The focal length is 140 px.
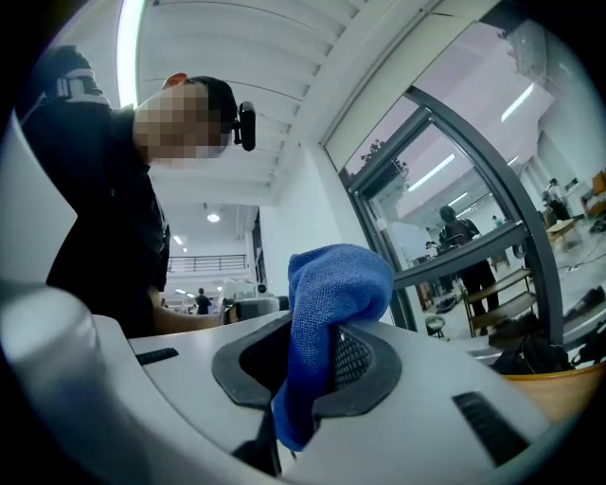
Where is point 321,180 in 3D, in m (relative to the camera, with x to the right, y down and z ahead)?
(0.109, -0.513, 1.133)

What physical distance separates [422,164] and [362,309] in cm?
104.1

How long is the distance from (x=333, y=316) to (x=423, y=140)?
3.727 ft

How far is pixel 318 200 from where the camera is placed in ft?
3.803

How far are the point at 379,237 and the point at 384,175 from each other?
46.3 cm

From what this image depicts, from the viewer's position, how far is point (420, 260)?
29.39 inches

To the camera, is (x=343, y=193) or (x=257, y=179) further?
(x=257, y=179)

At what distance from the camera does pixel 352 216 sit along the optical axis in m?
1.081

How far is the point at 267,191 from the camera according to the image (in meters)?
2.312

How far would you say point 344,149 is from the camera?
118.1cm

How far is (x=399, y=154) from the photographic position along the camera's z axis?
31.68 inches

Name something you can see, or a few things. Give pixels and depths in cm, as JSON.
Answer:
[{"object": "blue cloth", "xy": [327, 314], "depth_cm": 7.8}]

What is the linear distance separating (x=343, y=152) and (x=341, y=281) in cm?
144.3

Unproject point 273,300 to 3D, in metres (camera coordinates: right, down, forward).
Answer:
(-0.047, 0.078, 0.179)

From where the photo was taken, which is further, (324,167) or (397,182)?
(324,167)

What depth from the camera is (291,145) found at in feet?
5.102

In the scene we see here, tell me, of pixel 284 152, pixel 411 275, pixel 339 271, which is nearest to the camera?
pixel 339 271

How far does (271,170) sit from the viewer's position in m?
2.075
